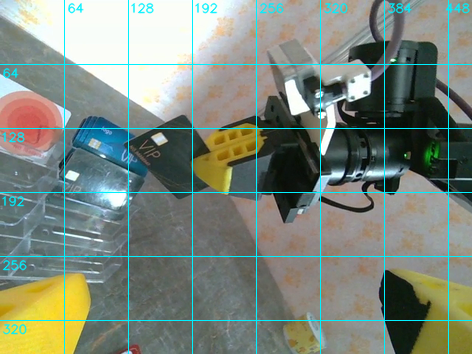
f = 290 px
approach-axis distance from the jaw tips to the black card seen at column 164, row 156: 14.8 cm.
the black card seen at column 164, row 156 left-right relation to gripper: Left.
